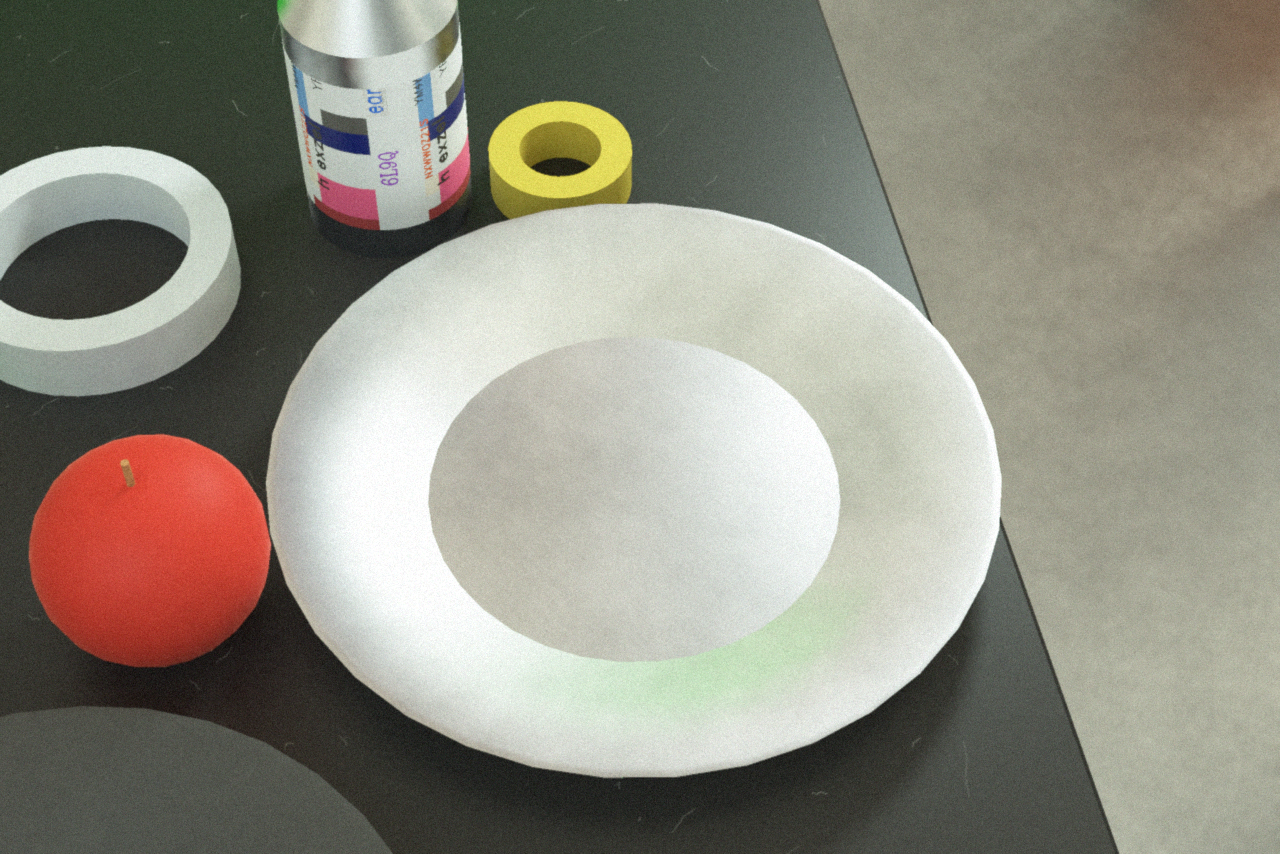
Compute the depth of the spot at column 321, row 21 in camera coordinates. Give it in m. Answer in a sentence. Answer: I'd estimate 0.662 m.
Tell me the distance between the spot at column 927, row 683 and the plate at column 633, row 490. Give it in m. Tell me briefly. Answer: Straight line: 0.120 m.
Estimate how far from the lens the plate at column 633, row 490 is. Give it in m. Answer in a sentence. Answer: It's roughly 0.661 m from the lens.
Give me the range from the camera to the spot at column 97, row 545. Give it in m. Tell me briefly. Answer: Somewhere near 0.572 m.
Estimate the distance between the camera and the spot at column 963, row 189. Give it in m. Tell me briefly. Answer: Looks like 2.115 m.
